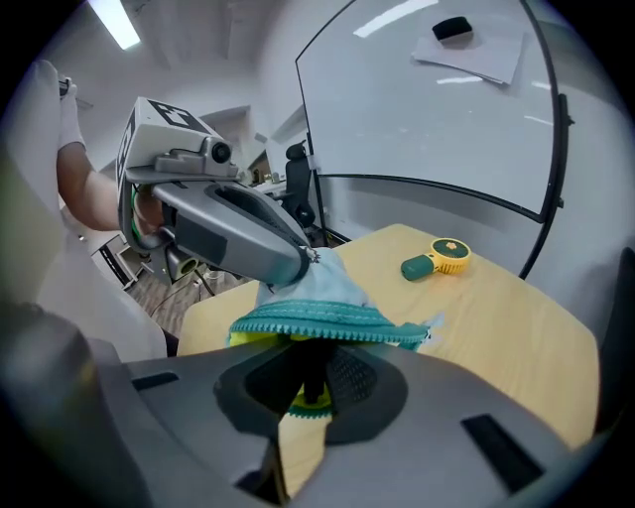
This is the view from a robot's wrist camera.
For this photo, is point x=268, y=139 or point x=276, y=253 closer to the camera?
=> Point x=276, y=253.
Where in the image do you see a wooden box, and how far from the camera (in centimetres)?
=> I can't tell, because I don't see any wooden box.
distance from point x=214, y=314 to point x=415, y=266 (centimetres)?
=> 35.6 centimeters.
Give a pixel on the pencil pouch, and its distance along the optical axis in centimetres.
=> x=323, y=293, 9.0 centimeters
